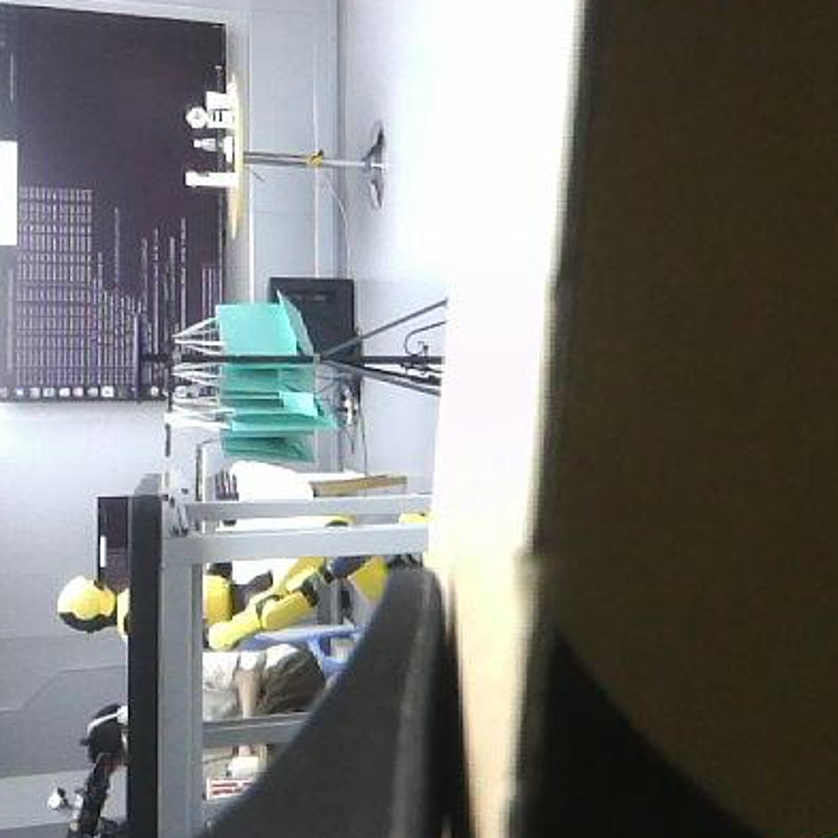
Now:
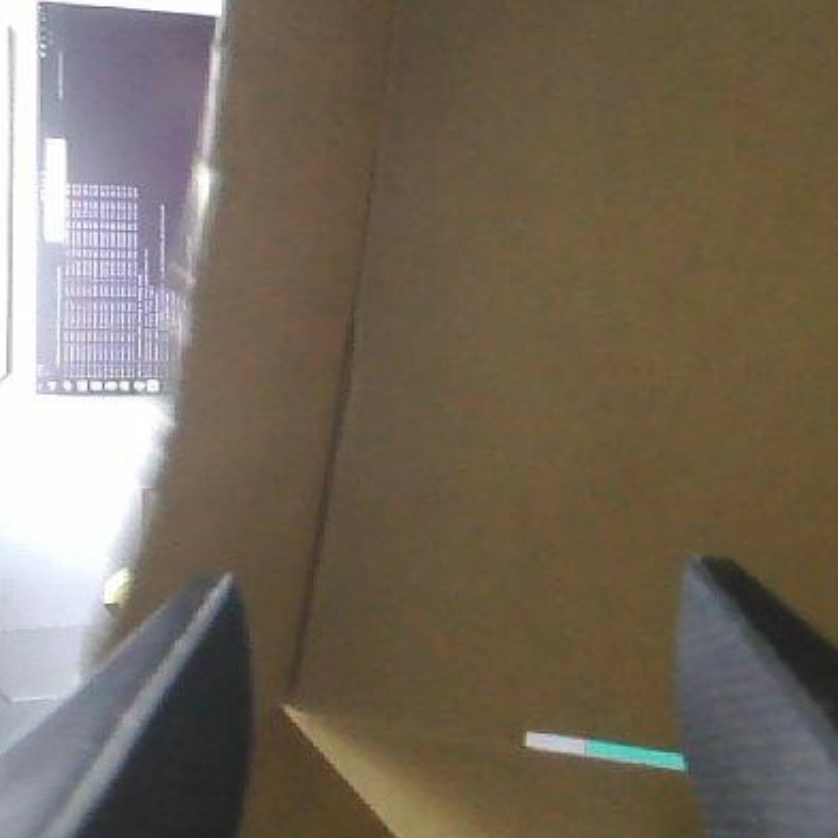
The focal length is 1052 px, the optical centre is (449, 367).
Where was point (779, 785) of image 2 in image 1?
on the gripper
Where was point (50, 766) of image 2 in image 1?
on the gripper
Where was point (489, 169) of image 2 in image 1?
moved
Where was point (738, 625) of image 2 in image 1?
on the gripper
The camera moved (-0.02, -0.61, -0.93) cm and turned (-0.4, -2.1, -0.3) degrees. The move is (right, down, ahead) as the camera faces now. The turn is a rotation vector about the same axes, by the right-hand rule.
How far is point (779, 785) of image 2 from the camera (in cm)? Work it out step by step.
Match in image 1: it moves with the camera, so can't triangulate
Depth ≈ 8.8 cm
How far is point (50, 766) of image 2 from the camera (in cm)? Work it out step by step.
Match in image 1: it moves with the camera, so can't triangulate
Depth ≈ 7.9 cm
